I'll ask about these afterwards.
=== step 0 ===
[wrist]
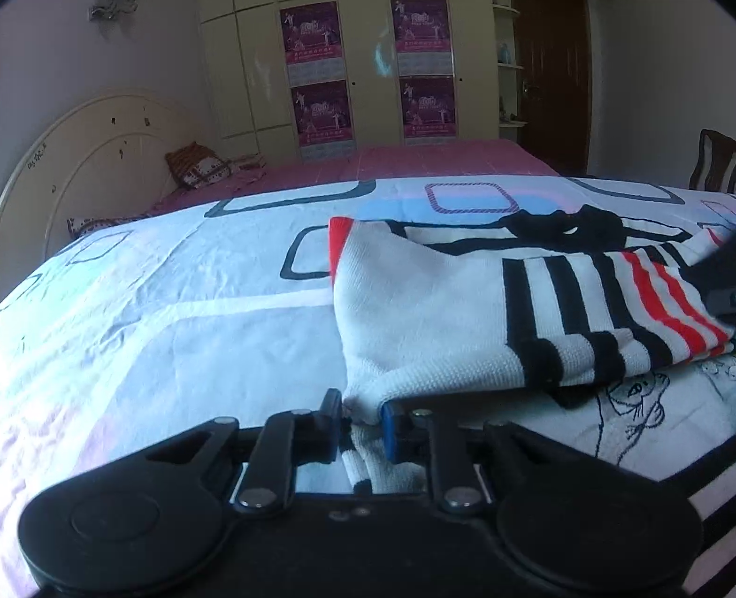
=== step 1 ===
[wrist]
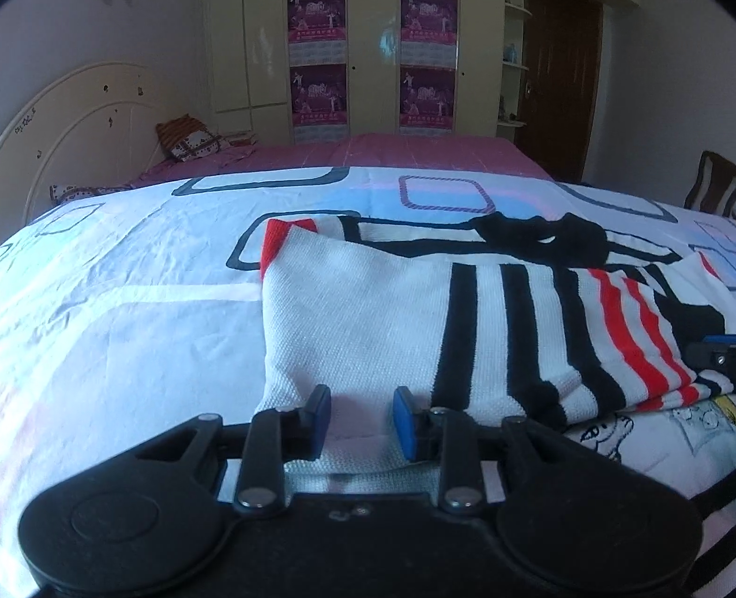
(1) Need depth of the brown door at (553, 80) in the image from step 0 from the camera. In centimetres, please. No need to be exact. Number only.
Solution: 235
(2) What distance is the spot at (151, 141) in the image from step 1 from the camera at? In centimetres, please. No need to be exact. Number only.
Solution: 137
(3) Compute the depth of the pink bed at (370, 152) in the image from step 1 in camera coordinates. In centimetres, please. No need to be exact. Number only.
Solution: 142
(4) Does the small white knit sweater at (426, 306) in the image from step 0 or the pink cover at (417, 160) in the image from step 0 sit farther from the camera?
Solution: pink cover
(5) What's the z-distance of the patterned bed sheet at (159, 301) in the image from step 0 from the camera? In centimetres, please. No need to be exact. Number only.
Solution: 28
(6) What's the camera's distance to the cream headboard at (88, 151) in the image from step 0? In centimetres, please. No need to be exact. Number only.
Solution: 93
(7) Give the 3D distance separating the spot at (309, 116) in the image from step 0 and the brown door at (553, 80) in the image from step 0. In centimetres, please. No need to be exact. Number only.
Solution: 219
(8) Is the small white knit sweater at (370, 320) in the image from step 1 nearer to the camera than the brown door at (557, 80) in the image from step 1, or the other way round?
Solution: small white knit sweater
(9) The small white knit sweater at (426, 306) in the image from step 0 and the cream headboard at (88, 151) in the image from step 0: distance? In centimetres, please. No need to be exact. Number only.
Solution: 144
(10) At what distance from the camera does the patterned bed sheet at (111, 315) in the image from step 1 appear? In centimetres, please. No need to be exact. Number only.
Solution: 21
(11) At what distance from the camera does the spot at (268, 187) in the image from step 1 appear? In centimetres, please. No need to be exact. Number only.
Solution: 41
